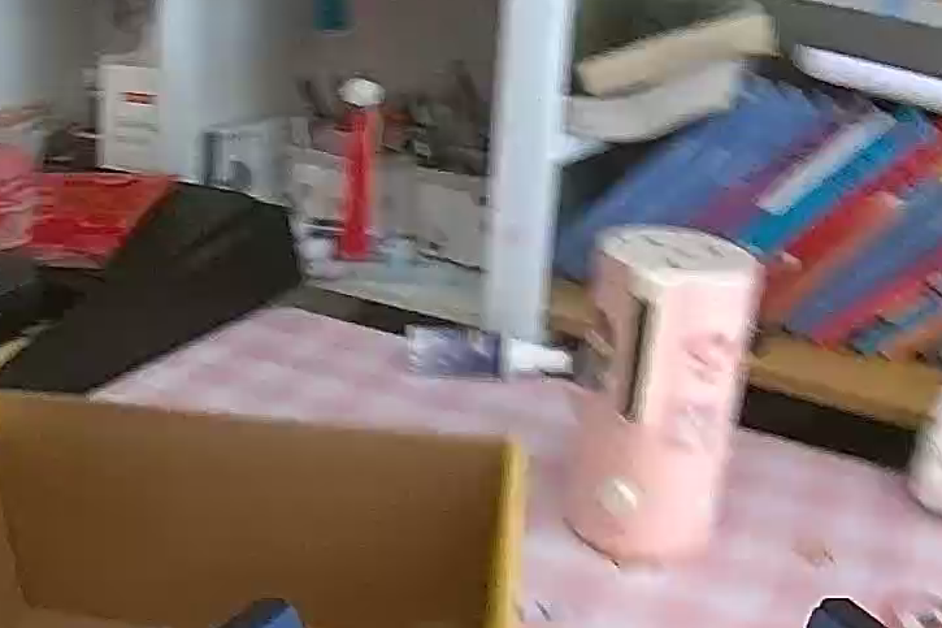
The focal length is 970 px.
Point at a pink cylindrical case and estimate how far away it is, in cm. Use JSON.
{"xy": [663, 403], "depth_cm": 47.0}
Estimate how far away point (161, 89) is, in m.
0.866
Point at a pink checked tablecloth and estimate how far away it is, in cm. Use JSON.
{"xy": [651, 597], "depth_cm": 48.4}
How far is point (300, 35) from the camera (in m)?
1.003
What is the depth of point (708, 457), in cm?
49.5
